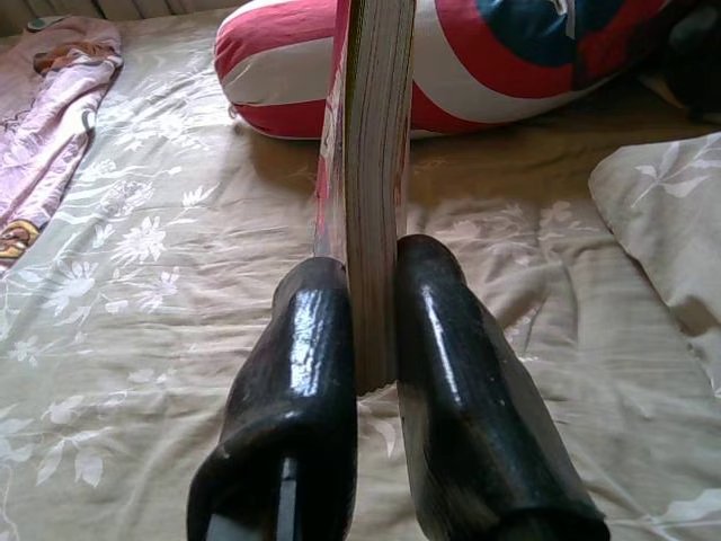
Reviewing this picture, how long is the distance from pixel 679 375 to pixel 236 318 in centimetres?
44.8

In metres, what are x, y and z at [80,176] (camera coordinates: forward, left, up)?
(0.769, 0.473, 0.154)

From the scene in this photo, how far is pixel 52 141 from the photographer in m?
0.806

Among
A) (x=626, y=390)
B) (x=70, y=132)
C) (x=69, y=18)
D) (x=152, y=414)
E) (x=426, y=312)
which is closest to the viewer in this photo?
(x=426, y=312)

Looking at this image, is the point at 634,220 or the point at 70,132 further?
the point at 70,132

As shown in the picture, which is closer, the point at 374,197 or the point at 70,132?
the point at 374,197

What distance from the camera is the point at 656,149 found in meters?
0.490

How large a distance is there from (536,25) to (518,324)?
0.372 m

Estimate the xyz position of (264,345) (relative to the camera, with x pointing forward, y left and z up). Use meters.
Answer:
(0.068, 0.014, -0.012)

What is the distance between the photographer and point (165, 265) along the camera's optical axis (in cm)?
59.9

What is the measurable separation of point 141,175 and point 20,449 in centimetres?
45.5

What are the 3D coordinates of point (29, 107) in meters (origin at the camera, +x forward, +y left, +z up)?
(0.929, 0.675, 0.329)

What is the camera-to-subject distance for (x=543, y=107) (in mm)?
627

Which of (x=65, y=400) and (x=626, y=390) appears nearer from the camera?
(x=626, y=390)

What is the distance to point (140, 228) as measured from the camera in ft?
2.172

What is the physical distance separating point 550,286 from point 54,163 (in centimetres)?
80.2

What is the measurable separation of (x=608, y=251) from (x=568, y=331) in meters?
0.123

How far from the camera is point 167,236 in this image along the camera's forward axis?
64.0 cm

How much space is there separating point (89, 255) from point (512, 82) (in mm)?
622

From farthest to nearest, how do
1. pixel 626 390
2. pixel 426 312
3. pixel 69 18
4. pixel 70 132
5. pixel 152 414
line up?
pixel 69 18, pixel 70 132, pixel 152 414, pixel 626 390, pixel 426 312

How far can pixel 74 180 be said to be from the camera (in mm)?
762

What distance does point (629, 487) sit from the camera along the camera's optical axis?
1.138ft

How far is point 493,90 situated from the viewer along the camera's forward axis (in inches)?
23.16
